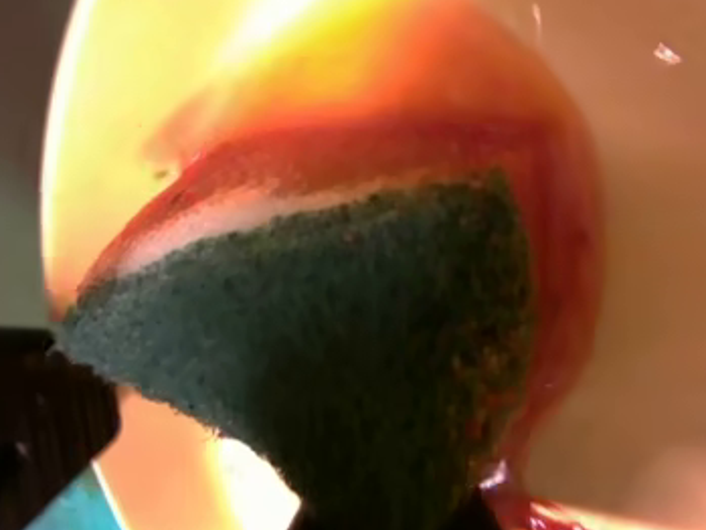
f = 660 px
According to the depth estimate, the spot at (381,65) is 7.4 centimeters from the camera.
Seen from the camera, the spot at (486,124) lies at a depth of 7.1 centimeters.
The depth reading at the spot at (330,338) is 6.3 centimeters.
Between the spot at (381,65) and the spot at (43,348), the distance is 6.3 centimeters.
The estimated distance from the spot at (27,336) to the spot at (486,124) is 7.2 centimeters.
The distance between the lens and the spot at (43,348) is 9.8 centimeters.
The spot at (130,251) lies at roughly 7.3 centimeters from the camera.
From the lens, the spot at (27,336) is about 9.8 centimeters away.
